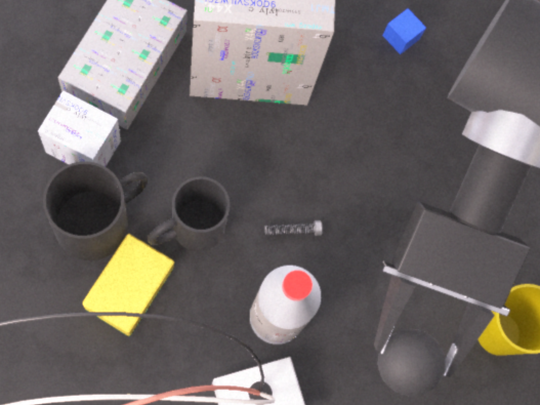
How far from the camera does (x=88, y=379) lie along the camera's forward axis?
3.829 feet

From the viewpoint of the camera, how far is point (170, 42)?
1.244 meters

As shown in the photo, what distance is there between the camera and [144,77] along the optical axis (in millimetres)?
1213

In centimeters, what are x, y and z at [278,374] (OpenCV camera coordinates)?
(0.9, 19.8, 114.2)

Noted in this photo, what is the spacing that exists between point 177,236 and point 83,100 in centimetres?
21.3

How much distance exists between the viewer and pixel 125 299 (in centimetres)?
115.9

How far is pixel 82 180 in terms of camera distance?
1.181m

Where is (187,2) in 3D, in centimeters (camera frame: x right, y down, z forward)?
(-11.1, -26.7, 131.4)

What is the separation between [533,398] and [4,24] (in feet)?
2.685

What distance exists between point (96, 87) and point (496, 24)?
21.79 inches

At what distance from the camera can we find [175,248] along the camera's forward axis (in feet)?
4.006

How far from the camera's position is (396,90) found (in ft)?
4.293

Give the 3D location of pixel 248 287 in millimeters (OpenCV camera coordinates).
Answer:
(-27, 105, 1217)

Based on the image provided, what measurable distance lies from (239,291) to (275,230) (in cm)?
8.8

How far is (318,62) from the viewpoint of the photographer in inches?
45.66

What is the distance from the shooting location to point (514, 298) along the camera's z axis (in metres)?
1.179
